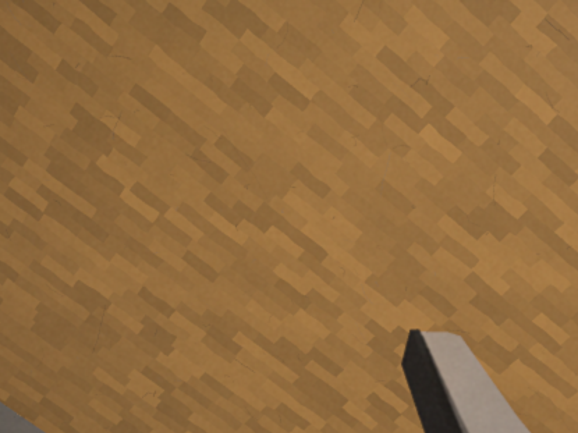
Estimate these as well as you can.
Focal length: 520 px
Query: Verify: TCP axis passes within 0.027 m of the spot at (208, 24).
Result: yes
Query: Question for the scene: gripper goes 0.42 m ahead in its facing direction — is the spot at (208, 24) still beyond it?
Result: no
